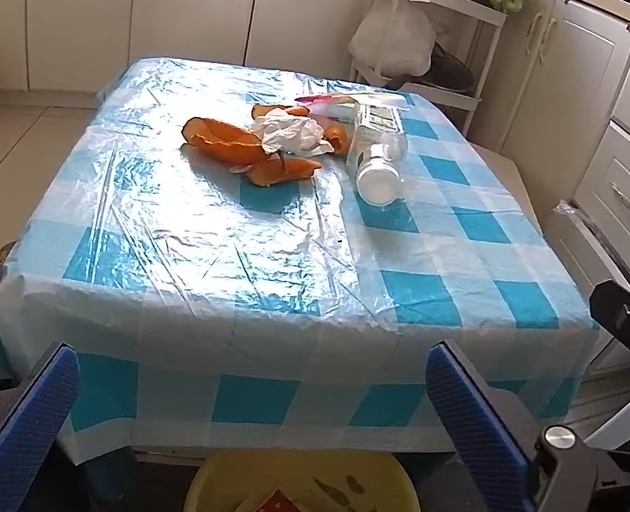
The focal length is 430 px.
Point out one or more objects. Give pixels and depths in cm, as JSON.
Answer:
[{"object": "white cap", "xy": [376, 162], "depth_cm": 37.9}, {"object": "crumpled white tissue", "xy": [289, 132], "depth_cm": 37.5}]

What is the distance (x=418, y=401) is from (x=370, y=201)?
18.0cm

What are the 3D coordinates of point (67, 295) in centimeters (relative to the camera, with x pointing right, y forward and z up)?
(-14.9, 23.0, -2.7)

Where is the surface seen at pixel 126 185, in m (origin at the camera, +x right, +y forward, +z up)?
(-0.155, 0.329, 0.057)

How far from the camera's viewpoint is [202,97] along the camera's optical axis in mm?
501

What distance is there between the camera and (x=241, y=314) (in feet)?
0.857

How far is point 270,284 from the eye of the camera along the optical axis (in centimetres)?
28.9

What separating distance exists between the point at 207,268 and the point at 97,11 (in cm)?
120.2

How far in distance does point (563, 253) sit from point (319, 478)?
2.397 feet

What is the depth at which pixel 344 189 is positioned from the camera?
41.4cm

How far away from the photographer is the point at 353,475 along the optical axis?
438 mm

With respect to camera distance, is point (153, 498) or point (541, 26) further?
point (541, 26)

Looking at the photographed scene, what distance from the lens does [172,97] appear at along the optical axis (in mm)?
481

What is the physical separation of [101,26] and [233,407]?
1264mm

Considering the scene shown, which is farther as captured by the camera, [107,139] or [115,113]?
[115,113]

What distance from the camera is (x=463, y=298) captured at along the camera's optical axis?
0.329 metres

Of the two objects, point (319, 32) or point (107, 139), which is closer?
point (107, 139)

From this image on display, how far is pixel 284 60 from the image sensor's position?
1.238 metres
